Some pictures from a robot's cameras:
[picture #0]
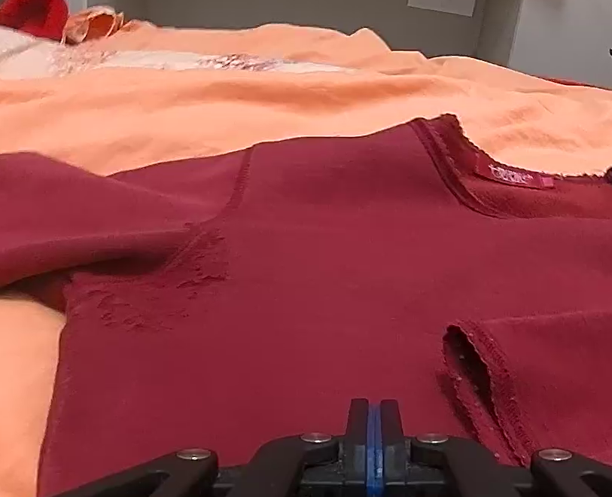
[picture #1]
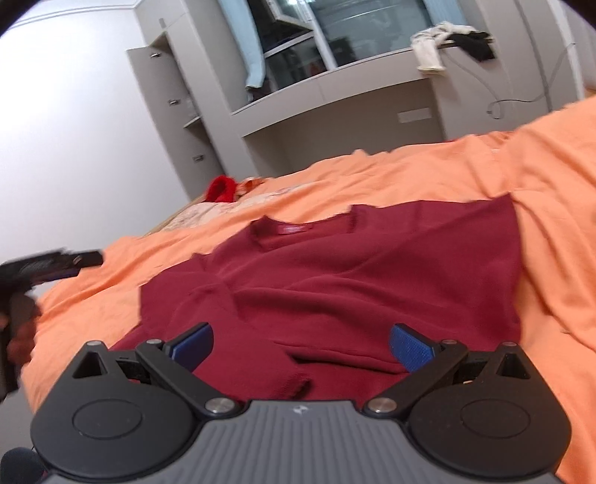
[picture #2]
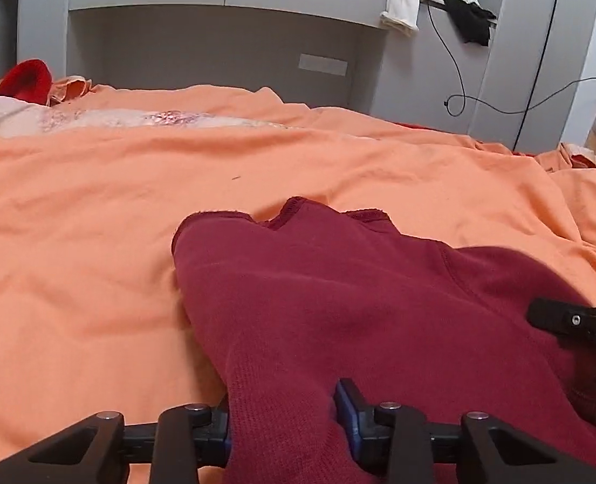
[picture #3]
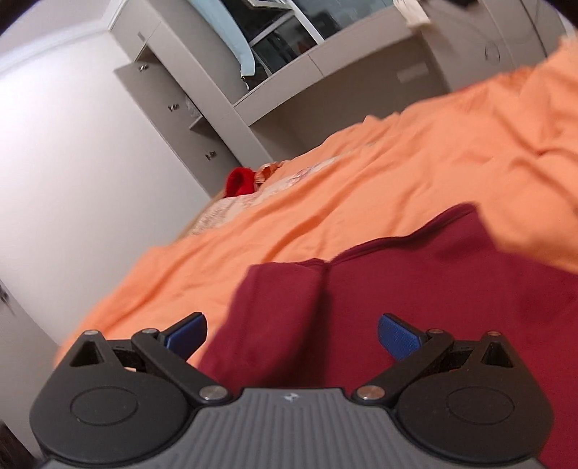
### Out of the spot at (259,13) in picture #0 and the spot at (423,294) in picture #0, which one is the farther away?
The spot at (259,13) in picture #0 sits farther back.

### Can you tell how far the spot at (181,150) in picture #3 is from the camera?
The depth is 2034 millimetres.

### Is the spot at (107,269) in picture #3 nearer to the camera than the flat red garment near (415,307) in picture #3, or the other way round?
The closer one is the flat red garment near (415,307) in picture #3.

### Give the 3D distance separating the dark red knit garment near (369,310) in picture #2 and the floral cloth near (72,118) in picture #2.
They're about 795 millimetres apart.

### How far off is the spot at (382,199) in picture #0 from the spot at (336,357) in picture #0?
Just about 121 millimetres.

